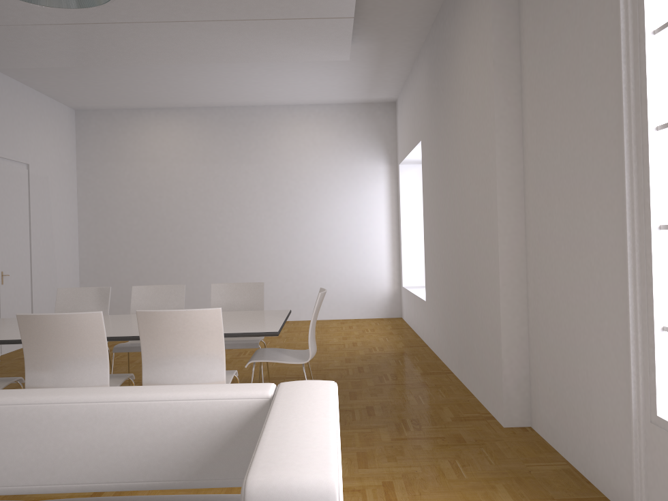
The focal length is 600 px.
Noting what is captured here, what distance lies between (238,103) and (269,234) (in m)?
2.13

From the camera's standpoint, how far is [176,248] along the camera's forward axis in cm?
978

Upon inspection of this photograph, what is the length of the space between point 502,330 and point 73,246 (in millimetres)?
7643

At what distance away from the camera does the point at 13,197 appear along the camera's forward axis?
7.76 m

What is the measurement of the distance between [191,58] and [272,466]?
6.18 m

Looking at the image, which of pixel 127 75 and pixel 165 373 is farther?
pixel 127 75

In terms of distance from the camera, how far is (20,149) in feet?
26.2

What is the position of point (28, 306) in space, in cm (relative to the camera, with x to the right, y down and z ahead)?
(-406, 74, 809)

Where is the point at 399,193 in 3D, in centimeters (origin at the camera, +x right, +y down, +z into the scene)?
(105, -90, 960)

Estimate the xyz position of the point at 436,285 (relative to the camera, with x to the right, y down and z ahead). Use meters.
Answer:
(1.10, 0.38, 6.48)

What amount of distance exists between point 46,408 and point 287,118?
332 inches

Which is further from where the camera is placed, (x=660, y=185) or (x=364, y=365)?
(x=364, y=365)

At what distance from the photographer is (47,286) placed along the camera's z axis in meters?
8.68

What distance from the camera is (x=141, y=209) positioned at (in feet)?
32.1

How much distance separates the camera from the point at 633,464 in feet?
8.49

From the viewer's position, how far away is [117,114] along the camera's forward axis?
9.74m

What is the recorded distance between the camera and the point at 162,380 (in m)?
3.43

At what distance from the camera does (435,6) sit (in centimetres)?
574

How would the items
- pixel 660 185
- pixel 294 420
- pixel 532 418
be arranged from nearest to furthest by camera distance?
1. pixel 294 420
2. pixel 660 185
3. pixel 532 418

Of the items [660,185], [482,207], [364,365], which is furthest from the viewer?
[364,365]

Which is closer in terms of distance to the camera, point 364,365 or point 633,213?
point 633,213

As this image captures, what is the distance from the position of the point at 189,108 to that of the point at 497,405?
737 centimetres

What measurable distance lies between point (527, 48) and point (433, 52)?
2.47m
